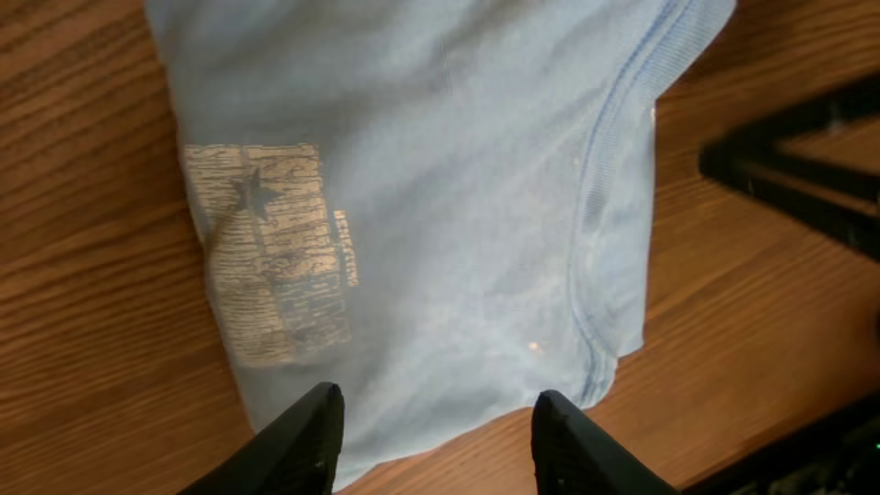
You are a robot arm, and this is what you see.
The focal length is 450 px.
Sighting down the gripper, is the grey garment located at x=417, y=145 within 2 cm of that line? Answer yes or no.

no

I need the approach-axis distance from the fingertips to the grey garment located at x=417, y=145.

10.4 cm

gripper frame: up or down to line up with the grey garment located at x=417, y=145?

up

